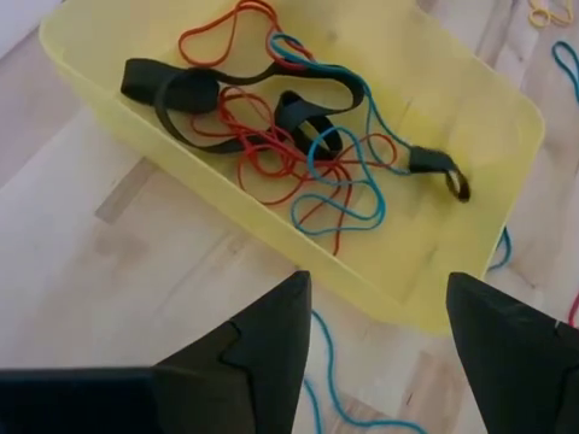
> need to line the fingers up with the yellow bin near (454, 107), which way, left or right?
right
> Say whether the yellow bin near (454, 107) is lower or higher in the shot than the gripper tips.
higher
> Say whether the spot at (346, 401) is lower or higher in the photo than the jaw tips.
lower
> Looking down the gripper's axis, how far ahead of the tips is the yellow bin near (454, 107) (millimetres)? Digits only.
237
